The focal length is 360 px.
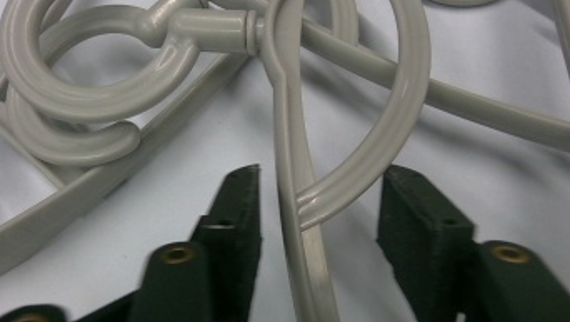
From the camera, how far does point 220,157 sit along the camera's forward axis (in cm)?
13.7

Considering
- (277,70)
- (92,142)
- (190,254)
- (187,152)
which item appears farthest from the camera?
(187,152)

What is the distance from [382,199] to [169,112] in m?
0.083

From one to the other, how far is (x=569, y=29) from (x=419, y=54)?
5.8 centimetres

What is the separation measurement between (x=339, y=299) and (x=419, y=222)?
55 mm

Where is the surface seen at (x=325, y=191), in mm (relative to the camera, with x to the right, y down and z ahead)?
(10, 7, 85)

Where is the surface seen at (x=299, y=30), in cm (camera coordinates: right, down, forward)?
(0.4, -3.5, 10.0)

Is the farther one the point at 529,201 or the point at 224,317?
the point at 529,201

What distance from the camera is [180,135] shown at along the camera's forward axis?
141 mm

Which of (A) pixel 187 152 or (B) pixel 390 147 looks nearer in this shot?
(B) pixel 390 147

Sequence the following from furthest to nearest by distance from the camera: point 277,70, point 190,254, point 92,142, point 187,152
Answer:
point 187,152, point 92,142, point 277,70, point 190,254

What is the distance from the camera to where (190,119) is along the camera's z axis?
14.3 cm

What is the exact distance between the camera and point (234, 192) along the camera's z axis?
0.085 meters

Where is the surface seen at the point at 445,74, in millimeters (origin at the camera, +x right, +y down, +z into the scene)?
(64, -34, 143)

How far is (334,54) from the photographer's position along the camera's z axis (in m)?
0.130

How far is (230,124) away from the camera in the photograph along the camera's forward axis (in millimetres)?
142

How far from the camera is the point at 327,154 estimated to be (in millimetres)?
135

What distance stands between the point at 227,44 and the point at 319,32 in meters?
0.033

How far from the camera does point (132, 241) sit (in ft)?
0.420

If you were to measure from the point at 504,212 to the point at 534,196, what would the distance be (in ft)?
0.042

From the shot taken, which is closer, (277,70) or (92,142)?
(277,70)

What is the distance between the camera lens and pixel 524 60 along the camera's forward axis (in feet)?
0.467

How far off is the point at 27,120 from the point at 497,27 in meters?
0.183
